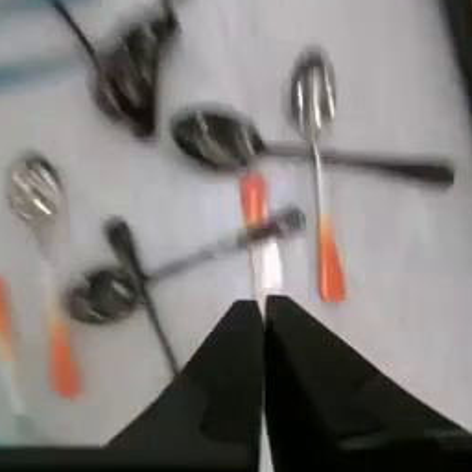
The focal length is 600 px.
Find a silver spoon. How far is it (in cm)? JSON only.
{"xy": [312, 82], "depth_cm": 44.4}
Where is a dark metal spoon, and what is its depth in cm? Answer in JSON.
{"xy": [104, 297], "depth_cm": 41.1}
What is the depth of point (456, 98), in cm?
44.3
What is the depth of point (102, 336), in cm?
41.2
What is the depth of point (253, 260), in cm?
42.2
